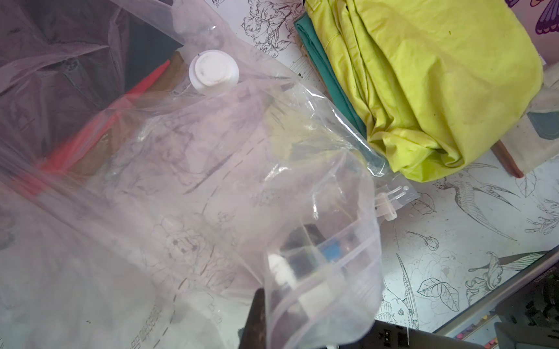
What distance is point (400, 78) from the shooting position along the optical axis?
0.282 meters

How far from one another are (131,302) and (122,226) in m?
0.099

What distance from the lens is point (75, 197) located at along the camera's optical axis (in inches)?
12.02

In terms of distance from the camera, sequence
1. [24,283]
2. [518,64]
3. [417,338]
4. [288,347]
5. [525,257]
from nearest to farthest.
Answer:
[288,347], [417,338], [24,283], [518,64], [525,257]

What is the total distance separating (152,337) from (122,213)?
0.166 meters

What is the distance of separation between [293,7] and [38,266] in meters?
0.564

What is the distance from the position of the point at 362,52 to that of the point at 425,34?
94mm

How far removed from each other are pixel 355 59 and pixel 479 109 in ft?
0.528

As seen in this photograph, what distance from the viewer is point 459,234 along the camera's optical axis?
360 millimetres

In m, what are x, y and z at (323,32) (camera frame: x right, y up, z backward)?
(0.063, 0.192, -0.322)

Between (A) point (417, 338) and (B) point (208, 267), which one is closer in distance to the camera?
(A) point (417, 338)

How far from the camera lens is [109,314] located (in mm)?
281

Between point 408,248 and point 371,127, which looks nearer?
point 371,127

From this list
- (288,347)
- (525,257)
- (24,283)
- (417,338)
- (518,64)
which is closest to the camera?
(288,347)

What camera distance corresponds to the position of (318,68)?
35.1 cm

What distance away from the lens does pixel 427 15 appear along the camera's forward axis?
12.61 inches

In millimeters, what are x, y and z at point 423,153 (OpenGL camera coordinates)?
(171, 23, -269)

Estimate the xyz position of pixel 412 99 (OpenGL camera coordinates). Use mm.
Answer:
(164, 87, -280)

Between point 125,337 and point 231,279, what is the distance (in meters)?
0.153

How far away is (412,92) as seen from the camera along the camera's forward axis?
28.1 cm

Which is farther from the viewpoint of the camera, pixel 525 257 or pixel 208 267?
pixel 525 257

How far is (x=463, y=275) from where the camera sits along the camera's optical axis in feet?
1.138

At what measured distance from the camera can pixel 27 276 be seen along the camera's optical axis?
0.278m
